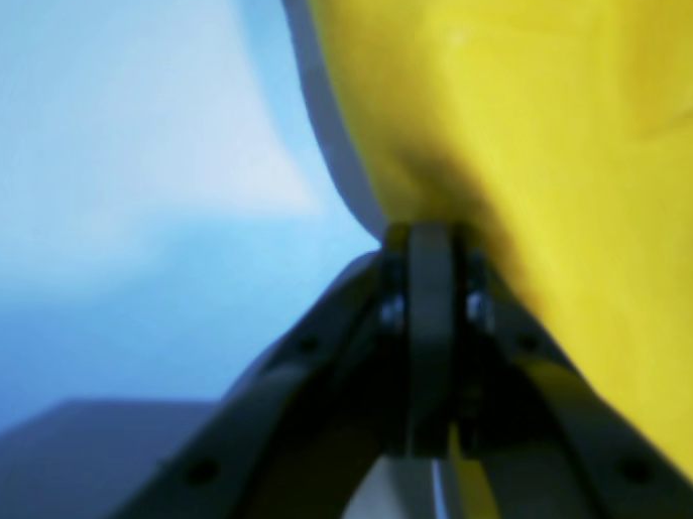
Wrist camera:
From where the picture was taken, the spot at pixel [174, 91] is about 123 millimeters away.
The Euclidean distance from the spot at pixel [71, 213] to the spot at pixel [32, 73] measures 29 millimeters.
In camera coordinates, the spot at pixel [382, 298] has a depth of 96 millimeters.
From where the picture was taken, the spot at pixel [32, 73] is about 121 millimeters away.
